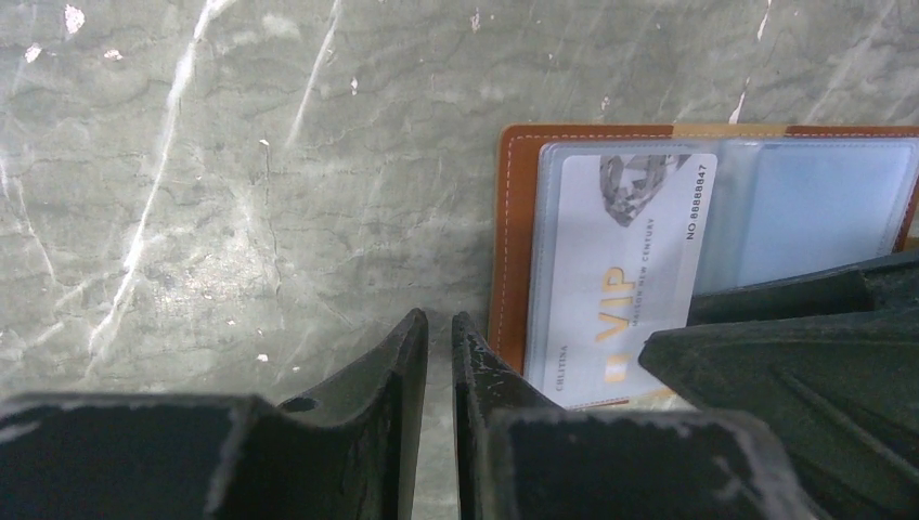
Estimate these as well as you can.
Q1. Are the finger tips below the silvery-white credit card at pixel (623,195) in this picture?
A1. Yes.

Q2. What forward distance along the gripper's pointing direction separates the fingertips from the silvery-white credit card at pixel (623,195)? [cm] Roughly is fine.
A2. 3 cm along the approach axis.

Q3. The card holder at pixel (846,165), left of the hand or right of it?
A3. I'm going with right.

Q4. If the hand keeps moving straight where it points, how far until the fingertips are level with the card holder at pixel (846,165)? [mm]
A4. Close to 47 mm.

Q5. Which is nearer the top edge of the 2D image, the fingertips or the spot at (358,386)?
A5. The fingertips are nearer the top of the 2D image than the spot at (358,386).

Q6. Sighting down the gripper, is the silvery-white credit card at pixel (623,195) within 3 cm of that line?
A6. no

